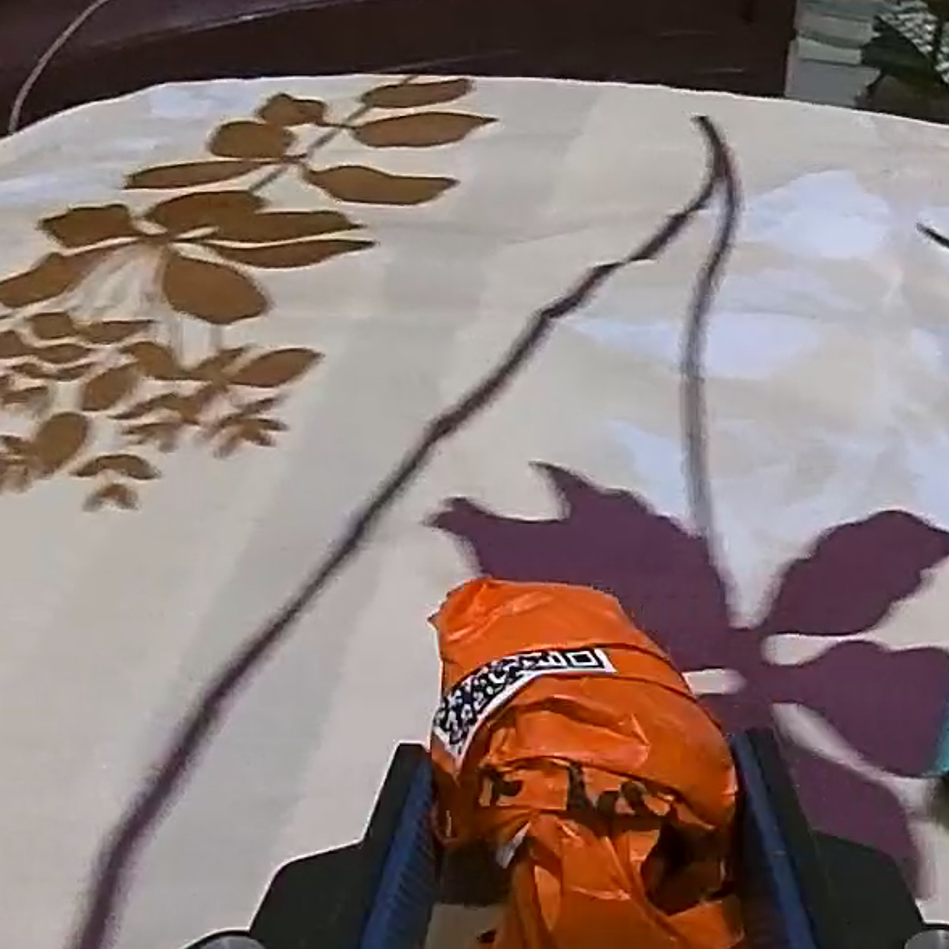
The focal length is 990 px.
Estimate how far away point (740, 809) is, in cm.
10.4
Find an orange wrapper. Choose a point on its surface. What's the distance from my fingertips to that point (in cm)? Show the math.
Where the fingertips would meet: at (580, 785), depth ≈ 13.1 cm
Orange wrapper: at (580, 756), depth ≈ 10.0 cm
Ahead = object depth − fingertip depth = 10.0 − 13.1 = -3.1 cm
Right of the fingertips ≈ 0.0 cm
Down from the fingertips ≈ -1.1 cm
Straight-line distance = √(ahead² + right² + down²) = √((-3.1)² + 0.0² + (-1.1)²) = 3.3 cm
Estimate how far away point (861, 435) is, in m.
0.219
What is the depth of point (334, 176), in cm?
33.7
